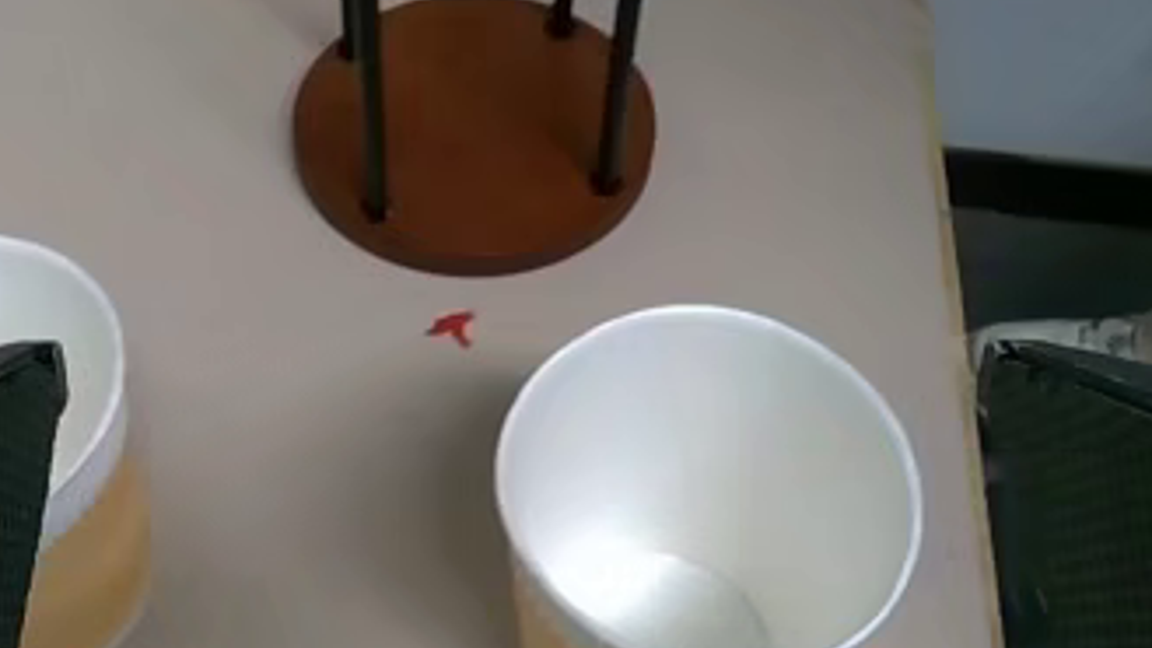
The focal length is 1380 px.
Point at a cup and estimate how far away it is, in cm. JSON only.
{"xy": [705, 474], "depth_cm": 28.8}
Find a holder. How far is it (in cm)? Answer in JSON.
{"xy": [509, 159], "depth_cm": 38.6}
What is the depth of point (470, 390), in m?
0.350
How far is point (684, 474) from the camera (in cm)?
29.0
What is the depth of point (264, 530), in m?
0.330
